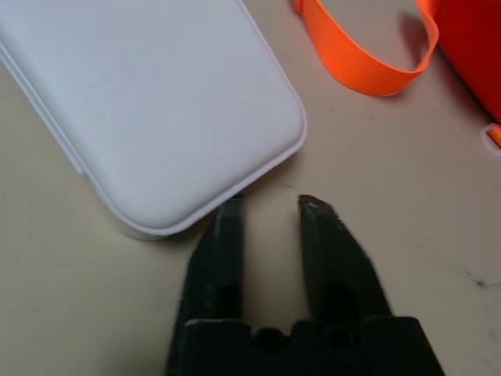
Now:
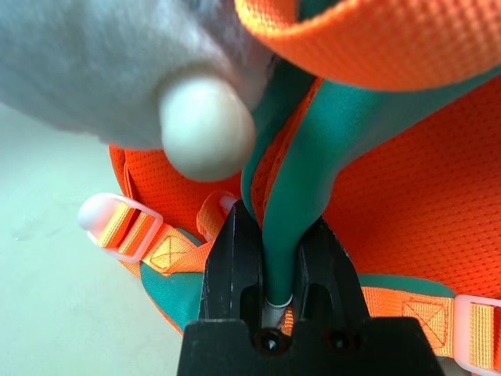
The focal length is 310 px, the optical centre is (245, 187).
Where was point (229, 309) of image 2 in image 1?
on the gripper
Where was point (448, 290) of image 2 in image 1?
out of view
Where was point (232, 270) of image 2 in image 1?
moved
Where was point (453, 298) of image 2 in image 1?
out of view
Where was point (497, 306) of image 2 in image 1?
out of view
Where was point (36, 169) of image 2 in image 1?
out of view
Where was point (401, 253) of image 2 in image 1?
out of view
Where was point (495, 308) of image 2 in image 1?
out of view
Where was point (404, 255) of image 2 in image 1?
out of view
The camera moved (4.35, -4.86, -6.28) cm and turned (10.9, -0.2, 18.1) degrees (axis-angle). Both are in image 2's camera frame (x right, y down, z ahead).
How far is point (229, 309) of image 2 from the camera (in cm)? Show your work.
Match in image 1: it moves with the camera, so can't triangulate
Depth by eye ≈ 7.2 cm
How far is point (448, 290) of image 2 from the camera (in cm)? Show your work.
Match in image 1: out of view, so can't triangulate
Depth by eye ≈ 12.0 cm
